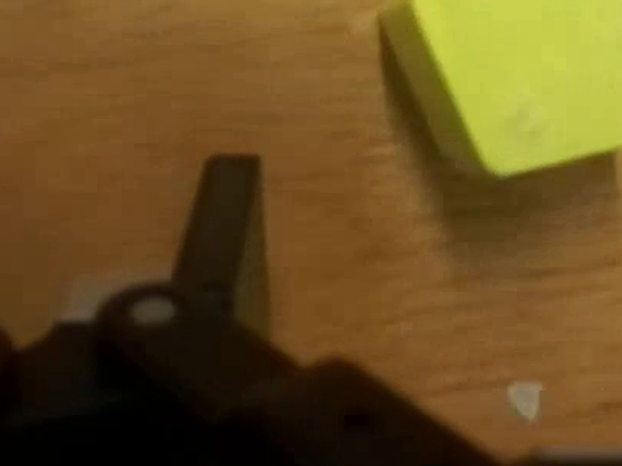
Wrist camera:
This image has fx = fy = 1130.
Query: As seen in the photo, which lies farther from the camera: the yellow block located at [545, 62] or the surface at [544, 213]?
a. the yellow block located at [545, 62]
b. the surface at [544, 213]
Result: b
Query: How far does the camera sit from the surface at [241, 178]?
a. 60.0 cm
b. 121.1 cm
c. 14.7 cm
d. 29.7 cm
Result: c
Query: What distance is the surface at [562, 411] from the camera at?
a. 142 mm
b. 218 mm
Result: b
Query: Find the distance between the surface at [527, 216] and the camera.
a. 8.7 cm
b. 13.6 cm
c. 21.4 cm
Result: c
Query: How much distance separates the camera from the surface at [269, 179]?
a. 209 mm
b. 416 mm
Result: a
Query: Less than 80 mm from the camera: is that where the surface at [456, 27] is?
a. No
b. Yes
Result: a
